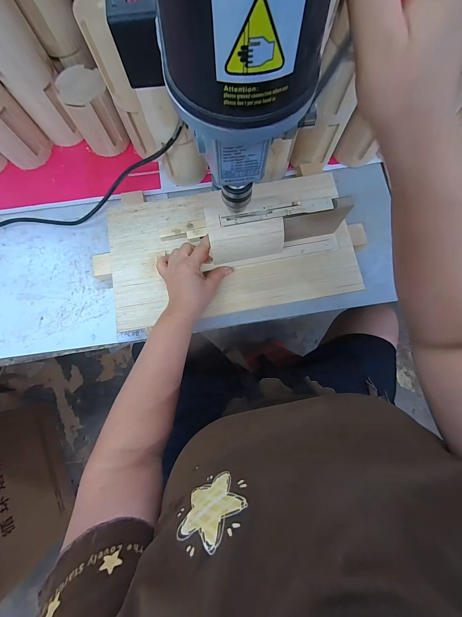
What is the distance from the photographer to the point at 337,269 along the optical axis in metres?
0.404

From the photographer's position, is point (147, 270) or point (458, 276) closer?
point (458, 276)

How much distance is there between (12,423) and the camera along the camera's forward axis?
2.760ft

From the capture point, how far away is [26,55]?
0.359 m

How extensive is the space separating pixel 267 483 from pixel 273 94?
0.237 m

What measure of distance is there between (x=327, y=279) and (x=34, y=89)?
53.5 cm

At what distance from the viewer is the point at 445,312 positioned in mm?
215

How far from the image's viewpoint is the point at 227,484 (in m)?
0.183

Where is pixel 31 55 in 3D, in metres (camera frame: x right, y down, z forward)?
(-0.283, -0.359, 0.364)

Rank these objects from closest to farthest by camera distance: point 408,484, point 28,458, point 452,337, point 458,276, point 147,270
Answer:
point 408,484 → point 458,276 → point 452,337 → point 147,270 → point 28,458

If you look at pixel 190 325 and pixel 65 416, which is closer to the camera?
pixel 190 325

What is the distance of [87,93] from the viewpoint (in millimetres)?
400

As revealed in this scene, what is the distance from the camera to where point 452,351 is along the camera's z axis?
219 millimetres

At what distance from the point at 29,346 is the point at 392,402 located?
61.9 centimetres

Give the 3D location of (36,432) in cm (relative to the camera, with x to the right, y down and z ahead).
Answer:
(-70.1, 44.7, 92.5)

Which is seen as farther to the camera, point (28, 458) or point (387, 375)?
point (28, 458)

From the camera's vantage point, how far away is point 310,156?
435 mm

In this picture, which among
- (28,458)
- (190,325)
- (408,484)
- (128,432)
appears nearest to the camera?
(408,484)

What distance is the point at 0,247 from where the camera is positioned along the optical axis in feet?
1.482

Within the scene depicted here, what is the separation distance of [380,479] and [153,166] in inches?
21.38

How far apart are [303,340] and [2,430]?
109.0cm

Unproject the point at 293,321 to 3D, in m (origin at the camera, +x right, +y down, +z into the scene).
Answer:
(0.263, 0.054, 1.087)

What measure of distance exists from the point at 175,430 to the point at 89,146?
0.542 m
